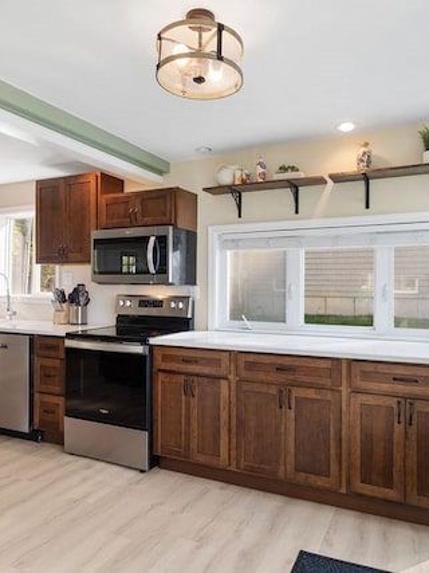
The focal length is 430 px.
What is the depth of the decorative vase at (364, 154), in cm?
293.6
